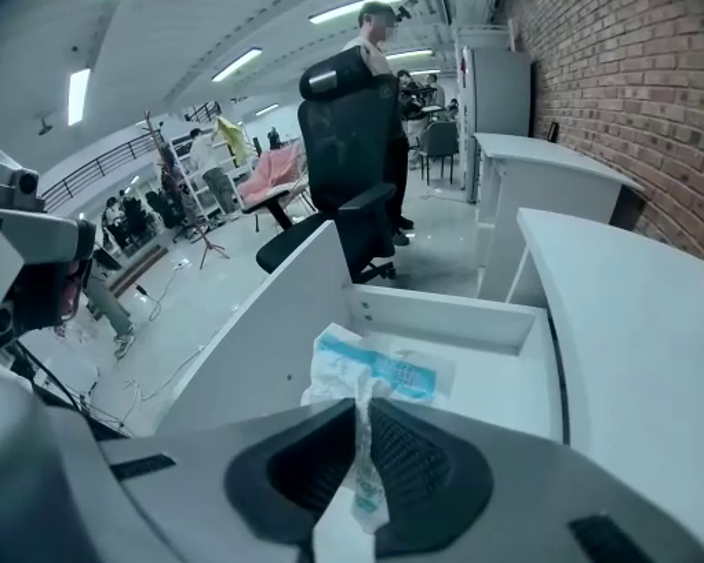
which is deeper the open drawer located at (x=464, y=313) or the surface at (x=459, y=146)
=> The surface at (x=459, y=146)
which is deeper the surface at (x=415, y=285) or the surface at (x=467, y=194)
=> The surface at (x=467, y=194)
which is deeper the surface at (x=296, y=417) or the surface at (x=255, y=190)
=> The surface at (x=255, y=190)
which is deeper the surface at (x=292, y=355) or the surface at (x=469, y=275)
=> The surface at (x=469, y=275)
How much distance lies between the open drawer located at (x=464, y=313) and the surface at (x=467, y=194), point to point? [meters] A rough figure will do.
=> 2.3 meters
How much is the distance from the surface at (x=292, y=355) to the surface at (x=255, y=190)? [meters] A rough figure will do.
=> 2.5 meters
